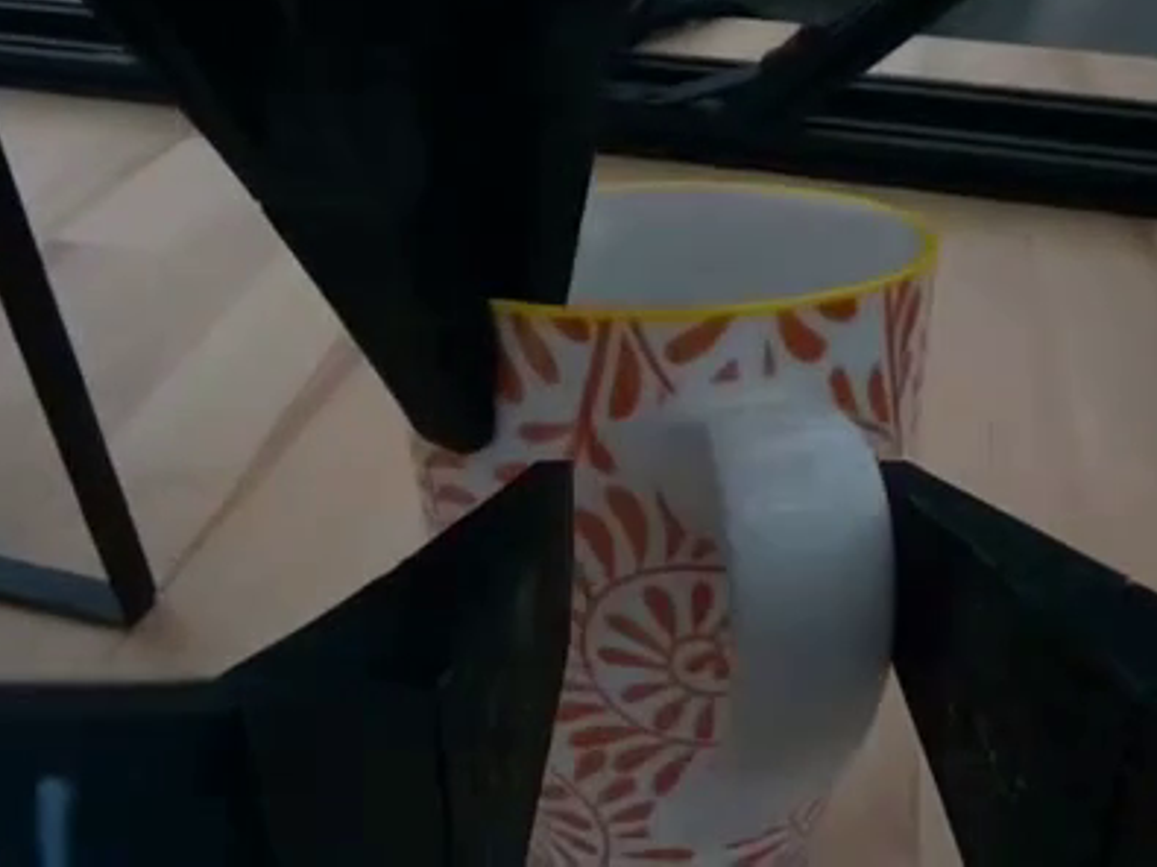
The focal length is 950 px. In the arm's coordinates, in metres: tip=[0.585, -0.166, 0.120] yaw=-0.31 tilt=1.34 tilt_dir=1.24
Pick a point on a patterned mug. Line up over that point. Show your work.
Patterned mug: at (719, 373)
Spot straight below the gripper: (739, 514)
Gap right in the image ≈ -0.002 m
Gap up in the image ≈ 0.011 m
Image right, in the arm's axes = (cos(yaw), sin(yaw)) = (cos(-0.31), sin(-0.31)) = (0.952, -0.305)
Image up, in the arm's axes = (-sin(yaw), cos(yaw)) = (0.305, 0.952)
Move = gap right × image right + gap up × image up = -0.002 × (0.952, -0.305) + 0.011 × (0.305, 0.952) = (0.001, 0.011) m
New position = tip + move = (0.585, -0.166) + (0.001, 0.011) = (0.586, -0.155) m
Distance to move = √(0.001² + 0.011²) = 0.011 m
Lined up already (within 0.02 m)? 0.011 < 0.02, so yes
